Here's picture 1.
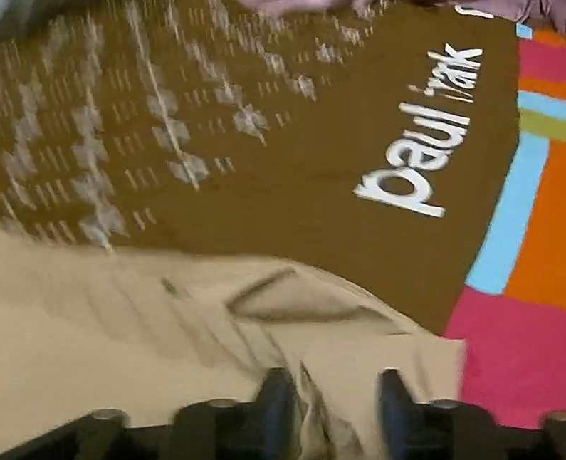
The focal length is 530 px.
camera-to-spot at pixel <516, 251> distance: 13.7 inches
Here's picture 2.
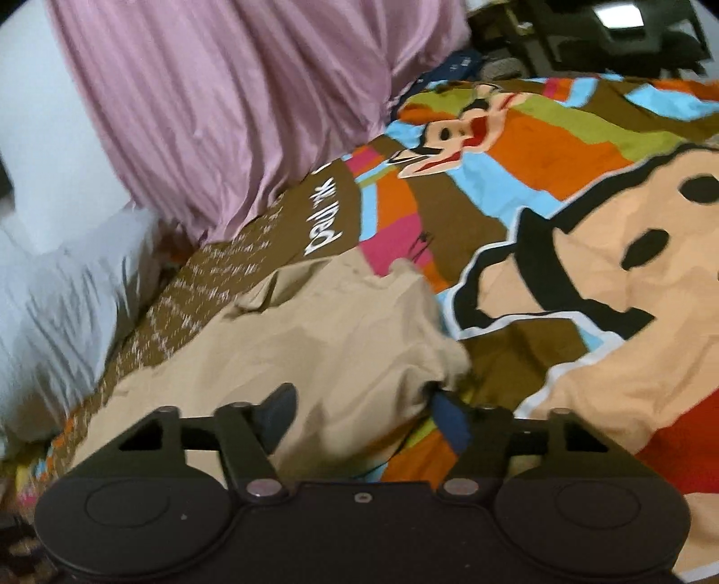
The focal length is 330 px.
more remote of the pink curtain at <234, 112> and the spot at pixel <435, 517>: the pink curtain at <234, 112>
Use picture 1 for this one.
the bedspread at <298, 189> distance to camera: 16.1 inches
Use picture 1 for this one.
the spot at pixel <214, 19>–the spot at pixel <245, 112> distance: 12.6 inches
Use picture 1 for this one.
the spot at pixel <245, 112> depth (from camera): 20.1 inches
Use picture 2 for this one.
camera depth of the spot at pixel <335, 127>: 44.7 inches
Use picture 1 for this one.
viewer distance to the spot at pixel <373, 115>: 20.1 inches
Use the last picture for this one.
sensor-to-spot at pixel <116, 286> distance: 30.3 inches
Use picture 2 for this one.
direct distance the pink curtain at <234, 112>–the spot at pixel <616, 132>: 42.8 inches
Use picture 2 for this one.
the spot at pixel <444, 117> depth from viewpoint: 28.7 inches
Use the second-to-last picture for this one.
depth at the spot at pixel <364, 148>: 18.2 inches
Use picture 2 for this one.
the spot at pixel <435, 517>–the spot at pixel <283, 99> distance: 52.0 inches
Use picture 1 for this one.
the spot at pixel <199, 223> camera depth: 14.7 inches
